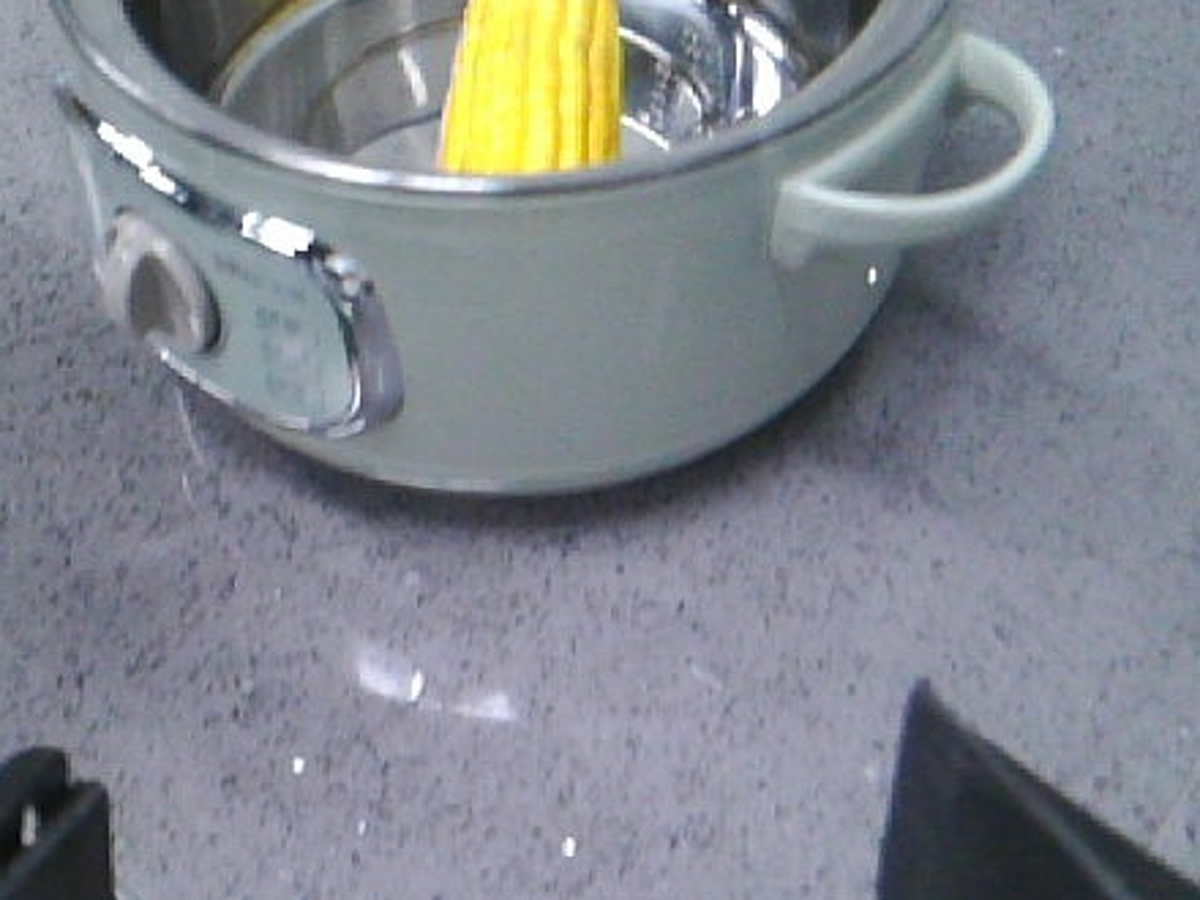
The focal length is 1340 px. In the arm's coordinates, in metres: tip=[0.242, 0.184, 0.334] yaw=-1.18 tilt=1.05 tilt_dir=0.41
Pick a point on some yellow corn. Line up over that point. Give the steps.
Yellow corn: pixel (535, 96)
Spot straight below the gripper: below the picture
Gap right in the picture: about 0.012 m
Gap up in the picture: about 0.256 m
Picture right, in the arm's axes = (cos(yaw), sin(yaw)) = (cos(-1.18), sin(-1.18)) = (0.381, -0.925)
Picture up, in the arm's axes = (-sin(yaw), cos(yaw)) = (0.925, 0.381)
Move = gap right * picture right + gap up * picture up = 0.012 * (0.381, -0.925) + 0.256 * (0.925, 0.381) = (0.241, 0.086) m
New position = tip + move = (0.242, 0.184) + (0.241, 0.086) = (0.483, 0.270) m
Distance to move = sqrt(0.241^2 + 0.086^2) = 0.256 m
Lined up already (within 0.02 m)? 0.256 >= 0.02, so no
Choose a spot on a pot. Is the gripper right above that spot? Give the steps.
Pot: pixel (426, 328)
Spot straight below the gripper: below the picture
Gap right in the picture: about -0.017 m
Gap up in the picture: about 0.174 m
Picture right, in the arm's axes = (cos(yaw), sin(yaw)) = (cos(-1.18), sin(-1.18)) = (0.381, -0.925)
Picture up, in the arm's axes = (-sin(yaw), cos(yaw)) = (0.925, 0.381)
Move = gap right * picture right + gap up * picture up = -0.017 * (0.381, -0.925) + 0.174 * (0.925, 0.381) = (0.154, 0.082) m
New position = tip + move = (0.242, 0.184) + (0.154, 0.082) = (0.396, 0.266) m
Distance to move = sqrt(0.154^2 + 0.082^2) = 0.174 m
Lined up (within 0.02 m)? 0.174 >= 0.02, so no
